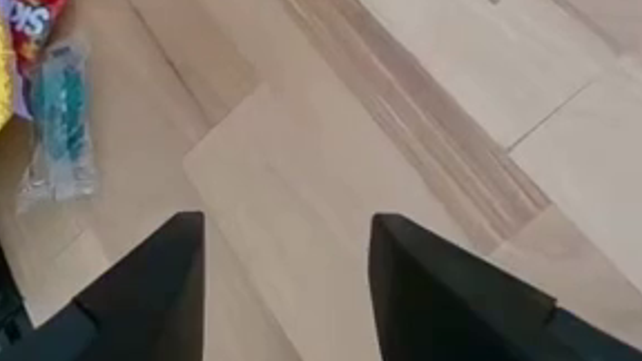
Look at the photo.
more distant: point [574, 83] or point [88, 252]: point [88, 252]
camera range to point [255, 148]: 27.0 cm
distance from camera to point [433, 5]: 25.6 cm
